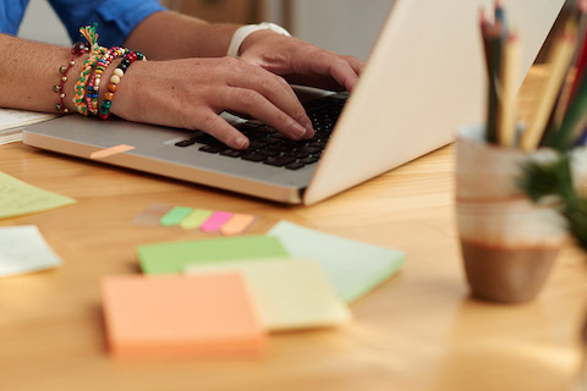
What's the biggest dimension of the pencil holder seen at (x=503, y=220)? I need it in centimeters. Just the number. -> 9.4
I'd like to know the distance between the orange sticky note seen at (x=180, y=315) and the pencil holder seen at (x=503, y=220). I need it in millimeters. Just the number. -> 175
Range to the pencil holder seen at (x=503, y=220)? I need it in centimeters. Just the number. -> 68.7
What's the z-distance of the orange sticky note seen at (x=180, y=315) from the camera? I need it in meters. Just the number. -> 0.674
